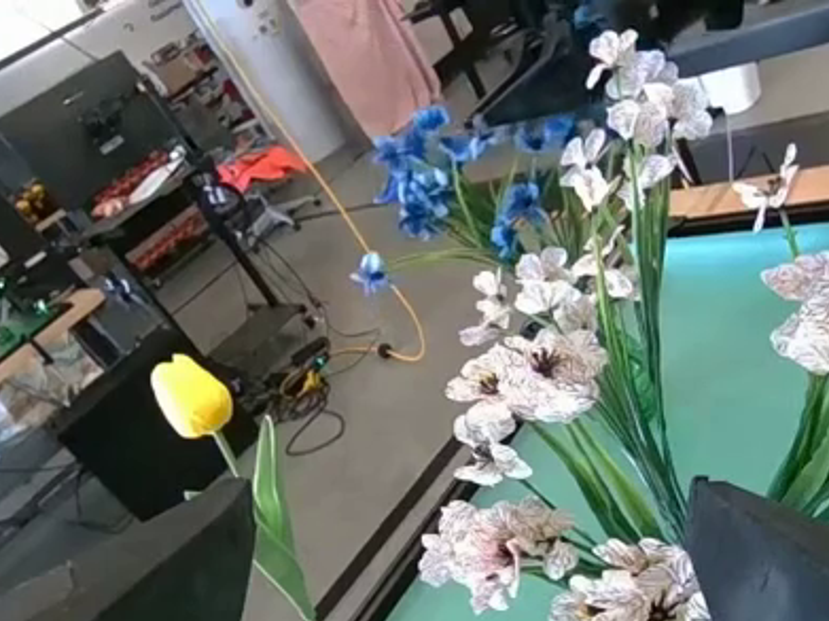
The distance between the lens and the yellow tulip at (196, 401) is 14 in.
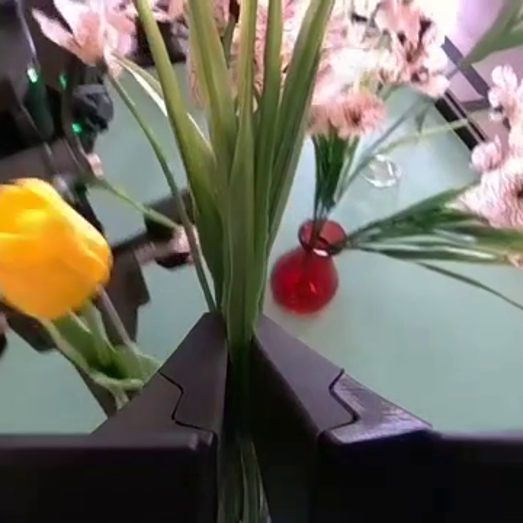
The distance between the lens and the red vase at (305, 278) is 18 in.
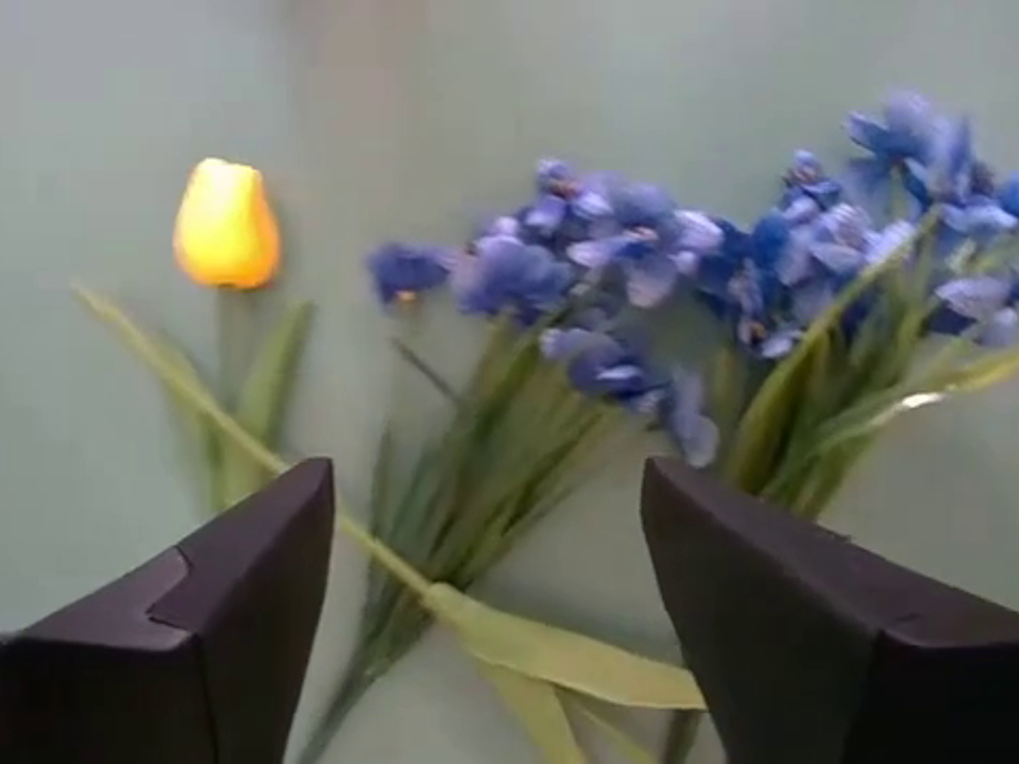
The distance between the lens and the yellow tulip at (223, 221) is 9 in.
